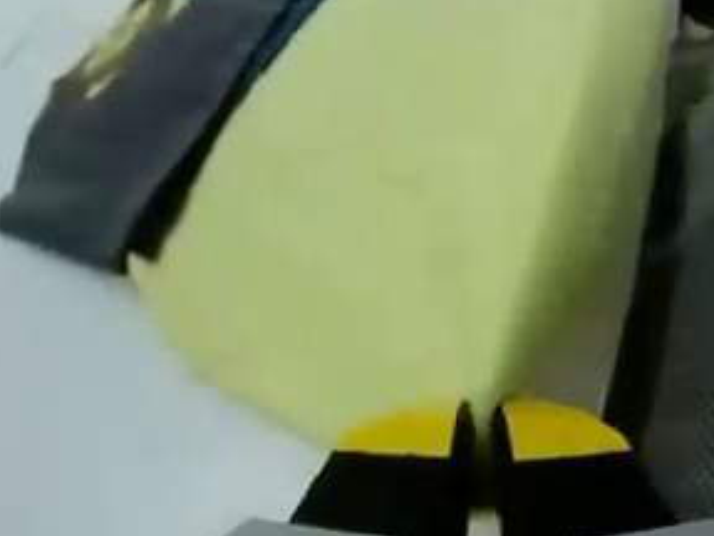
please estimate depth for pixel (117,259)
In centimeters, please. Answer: 25.4 cm
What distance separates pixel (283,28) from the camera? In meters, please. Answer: 0.304 m
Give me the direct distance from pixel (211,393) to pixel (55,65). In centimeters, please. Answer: 34.6 cm
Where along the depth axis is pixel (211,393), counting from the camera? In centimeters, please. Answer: 21.9 cm
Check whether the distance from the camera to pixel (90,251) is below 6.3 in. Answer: nope
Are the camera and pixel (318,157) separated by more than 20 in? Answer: nope
